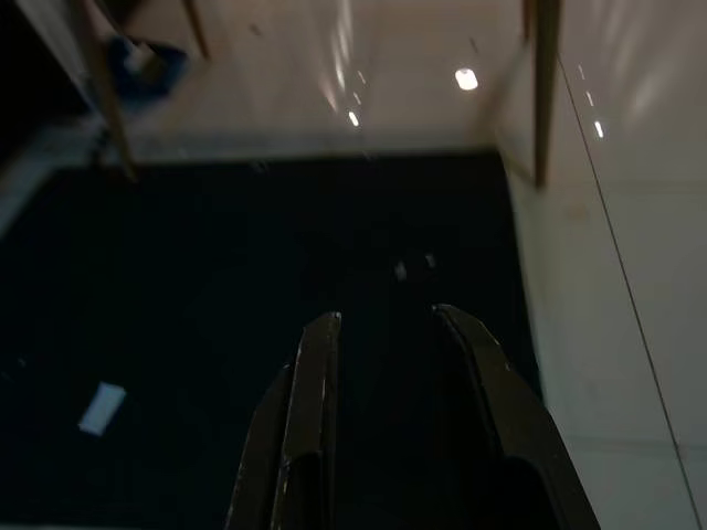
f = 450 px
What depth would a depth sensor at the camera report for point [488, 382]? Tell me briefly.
Looks like 0.08 m.

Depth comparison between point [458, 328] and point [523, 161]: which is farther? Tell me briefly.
Point [523, 161].

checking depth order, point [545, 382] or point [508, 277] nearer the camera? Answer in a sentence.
Point [545, 382] sits closer.

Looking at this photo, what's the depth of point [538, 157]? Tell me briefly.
About 0.97 m from the camera.

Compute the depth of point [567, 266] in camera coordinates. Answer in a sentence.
The depth is 0.89 m.

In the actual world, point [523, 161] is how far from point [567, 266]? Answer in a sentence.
It comes to 0.31 m.

